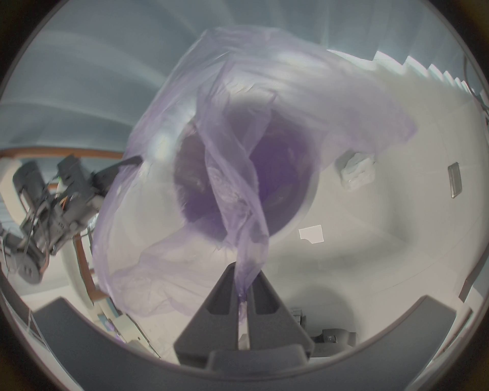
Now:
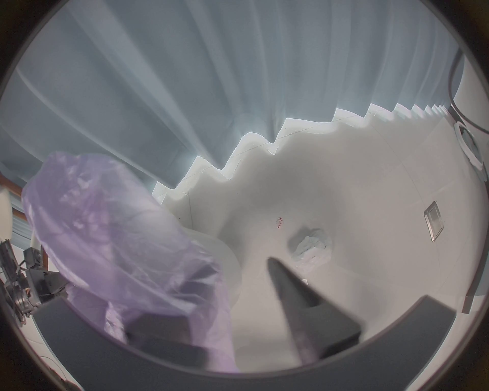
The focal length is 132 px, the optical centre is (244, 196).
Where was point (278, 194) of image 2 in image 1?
[325, 117]
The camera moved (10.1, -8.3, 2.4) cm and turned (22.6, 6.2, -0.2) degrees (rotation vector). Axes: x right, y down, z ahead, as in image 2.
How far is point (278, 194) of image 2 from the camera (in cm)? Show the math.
Same point in image 1: (325, 117)
Lens distortion: too large to triangulate
Depth by eye ~ 38.2 cm
